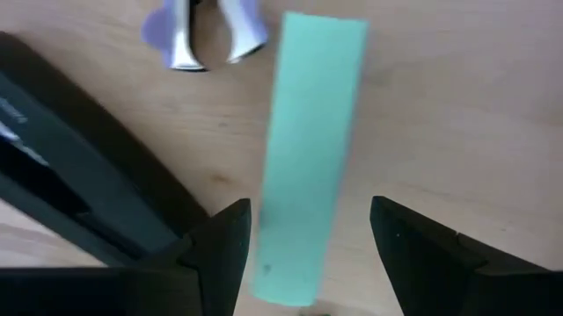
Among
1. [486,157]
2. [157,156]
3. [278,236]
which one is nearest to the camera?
[278,236]

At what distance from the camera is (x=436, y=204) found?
0.153 m

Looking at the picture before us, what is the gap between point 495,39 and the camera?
0.118 m

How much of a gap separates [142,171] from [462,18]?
0.161 meters

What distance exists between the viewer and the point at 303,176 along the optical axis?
0.347 feet

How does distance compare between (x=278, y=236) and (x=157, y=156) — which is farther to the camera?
(x=157, y=156)

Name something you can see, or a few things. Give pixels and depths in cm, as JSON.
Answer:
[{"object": "long green block", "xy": [310, 158], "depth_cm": 10.4}]

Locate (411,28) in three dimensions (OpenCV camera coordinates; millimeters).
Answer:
(55, -56, 121)

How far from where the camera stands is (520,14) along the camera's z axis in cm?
11.4

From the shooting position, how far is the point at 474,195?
14.7 centimetres

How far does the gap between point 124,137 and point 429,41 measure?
15.1cm

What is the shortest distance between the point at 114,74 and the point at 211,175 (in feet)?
0.243

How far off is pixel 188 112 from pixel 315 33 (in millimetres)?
84

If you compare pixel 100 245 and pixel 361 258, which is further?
pixel 361 258

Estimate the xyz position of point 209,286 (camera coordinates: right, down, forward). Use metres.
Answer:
(-0.016, 0.028, 0.063)

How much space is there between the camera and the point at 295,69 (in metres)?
0.098

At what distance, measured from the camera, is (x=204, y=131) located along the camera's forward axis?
0.154 m

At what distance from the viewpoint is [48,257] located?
215 millimetres
